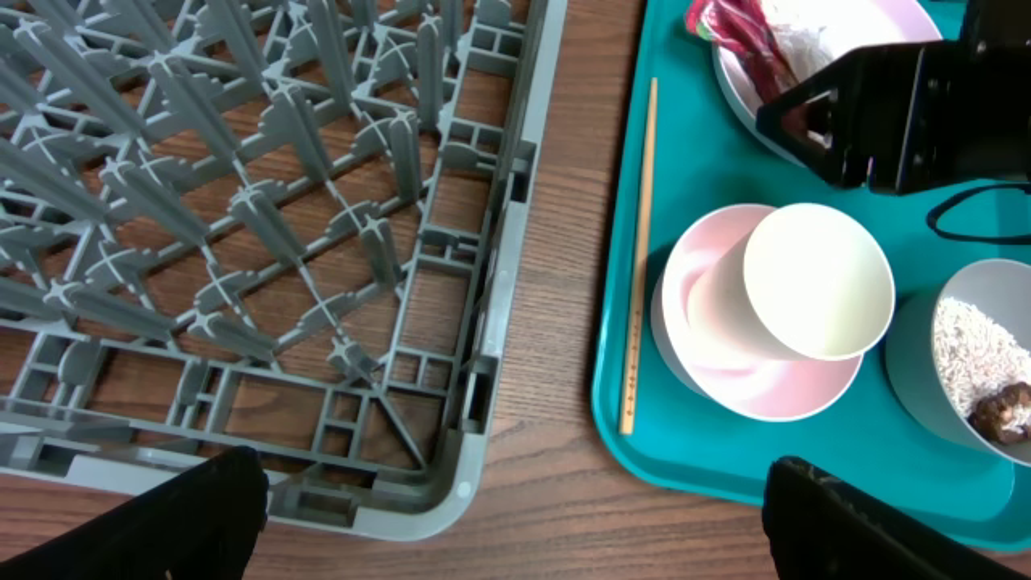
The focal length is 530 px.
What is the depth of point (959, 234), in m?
0.37
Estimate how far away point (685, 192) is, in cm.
34.6
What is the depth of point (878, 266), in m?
0.25
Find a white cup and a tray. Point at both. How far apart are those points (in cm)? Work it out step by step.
White cup: pixel (793, 298), depth ≈ 24.0 cm
Tray: pixel (696, 450), depth ≈ 30.6 cm
Offset in the image plane ≈ 9.2 cm
Depth offset = 30.6 − 24.0 = 6.6 cm
Total distance = √(offset in the image plane² + depth offset²) = √(9.2² + 6.6²) = 11.3 cm
